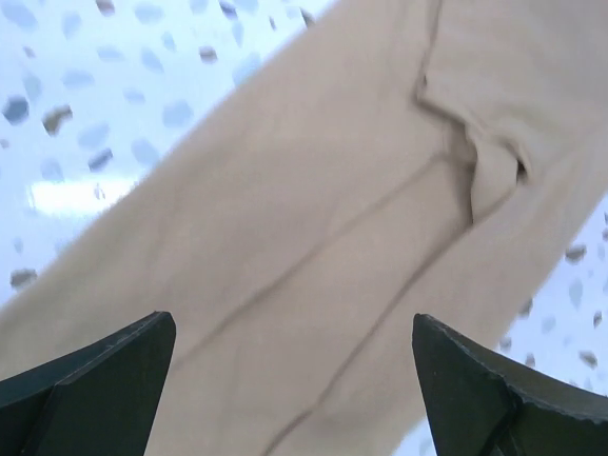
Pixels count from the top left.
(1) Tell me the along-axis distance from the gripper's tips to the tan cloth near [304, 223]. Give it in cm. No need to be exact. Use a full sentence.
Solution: Projected onto the approach axis, the distance from the fingertips to the tan cloth near [304, 223] comes to 11 centimetres.
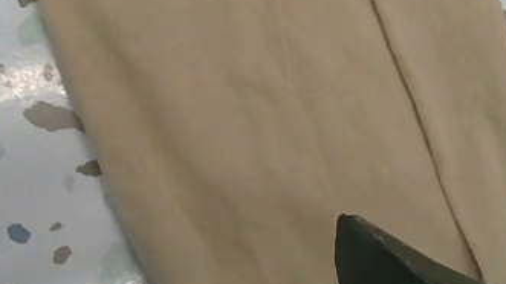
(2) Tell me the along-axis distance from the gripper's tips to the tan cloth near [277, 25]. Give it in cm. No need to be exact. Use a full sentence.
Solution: Projected onto the approach axis, the distance from the fingertips to the tan cloth near [277, 25] comes to 15 centimetres.
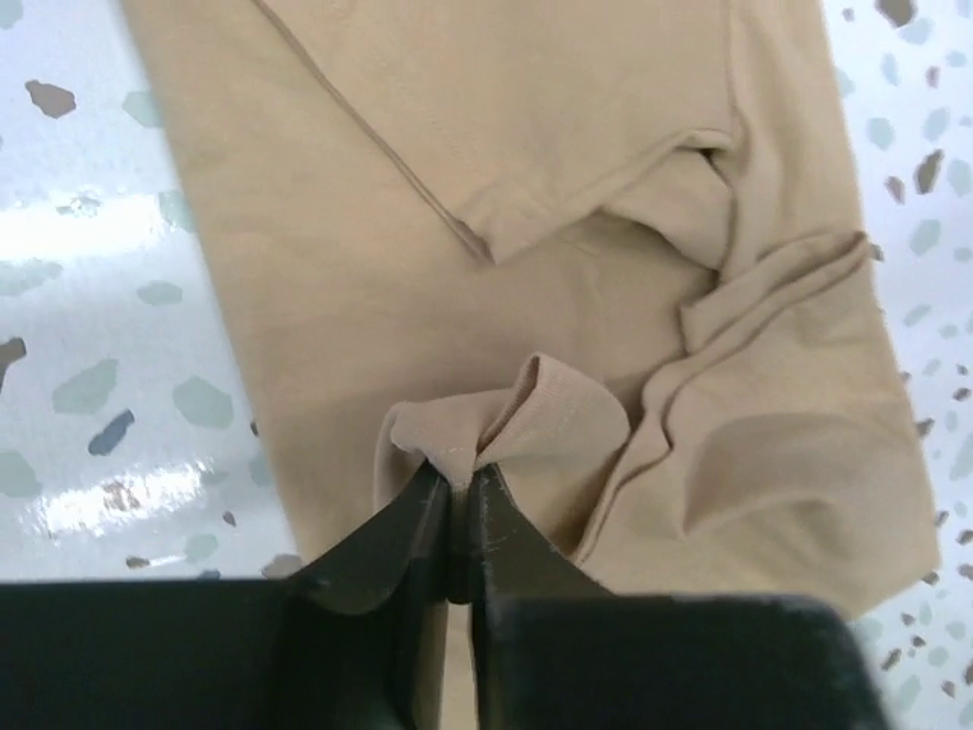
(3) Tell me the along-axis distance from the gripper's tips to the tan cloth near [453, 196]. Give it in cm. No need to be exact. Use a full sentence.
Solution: Projected onto the approach axis, the distance from the fingertips to the tan cloth near [453, 196] comes to 8 centimetres.
